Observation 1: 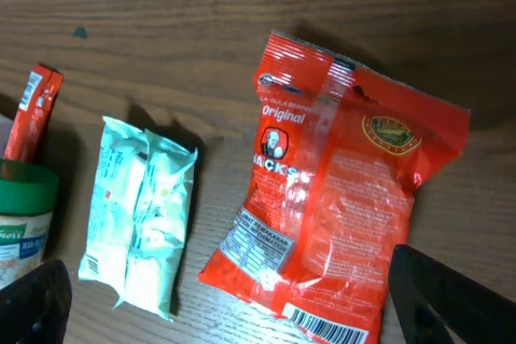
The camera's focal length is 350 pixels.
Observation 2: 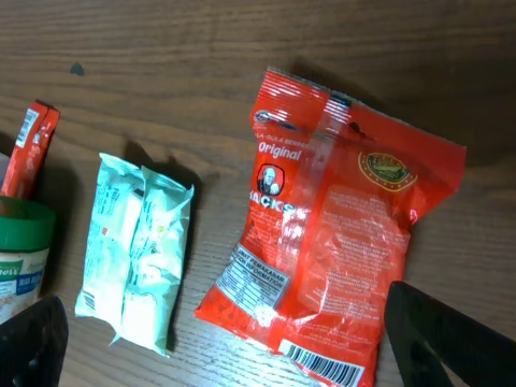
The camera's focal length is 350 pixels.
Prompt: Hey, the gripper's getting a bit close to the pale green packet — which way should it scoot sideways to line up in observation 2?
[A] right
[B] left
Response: [B]

